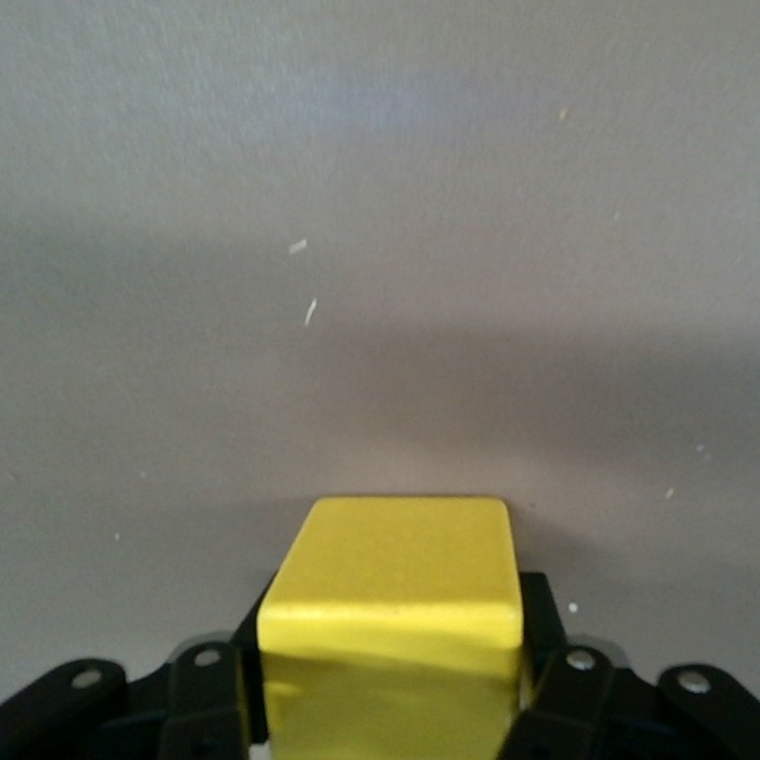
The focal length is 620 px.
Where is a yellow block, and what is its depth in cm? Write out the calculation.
Position in the image: (390, 618)
Edges: (258, 628), (521, 628)
Span in the image = 521 − 258 = 263 px
Actual span ≈ 5.0 cm
Depth = focal length × actual span ÷ span in the image = 620 × 5.0 ÷ 263 = 11.8 cm
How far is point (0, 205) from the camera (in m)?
0.144
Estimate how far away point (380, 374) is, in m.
0.151
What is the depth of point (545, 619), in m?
0.130
